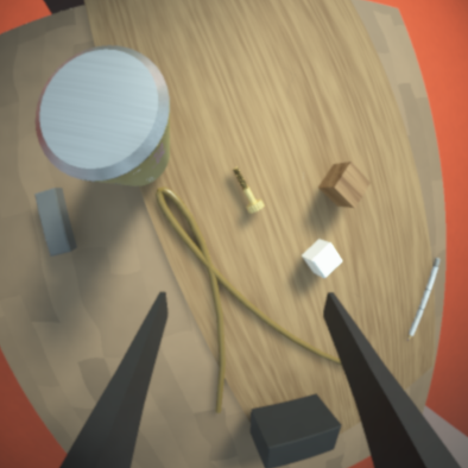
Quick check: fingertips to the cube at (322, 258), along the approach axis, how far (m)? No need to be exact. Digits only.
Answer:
0.09
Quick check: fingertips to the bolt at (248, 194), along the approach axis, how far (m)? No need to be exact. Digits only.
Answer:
0.10
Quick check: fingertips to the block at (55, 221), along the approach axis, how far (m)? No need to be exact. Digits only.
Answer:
0.06
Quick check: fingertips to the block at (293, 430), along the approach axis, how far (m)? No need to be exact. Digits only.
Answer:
0.02
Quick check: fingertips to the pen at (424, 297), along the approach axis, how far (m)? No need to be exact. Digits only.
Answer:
0.12
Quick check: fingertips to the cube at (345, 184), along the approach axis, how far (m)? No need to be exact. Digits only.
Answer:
0.10
